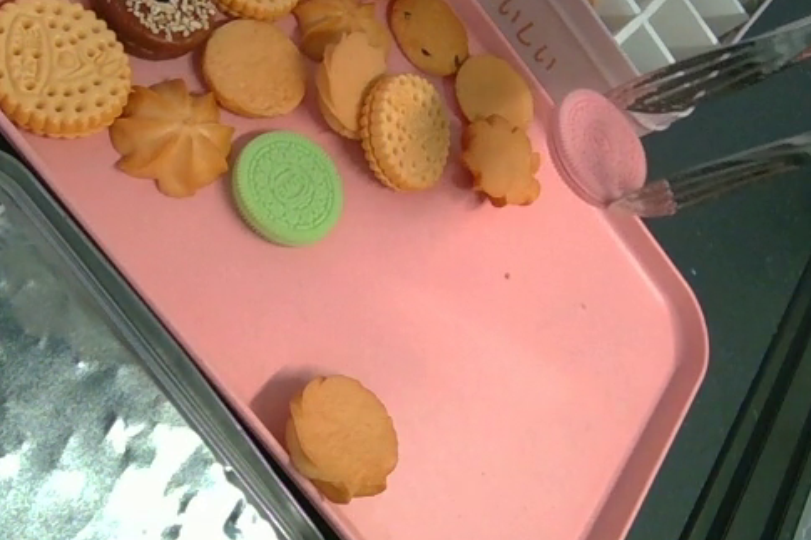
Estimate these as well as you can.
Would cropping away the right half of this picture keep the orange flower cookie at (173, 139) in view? yes
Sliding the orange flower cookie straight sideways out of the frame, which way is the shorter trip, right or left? left
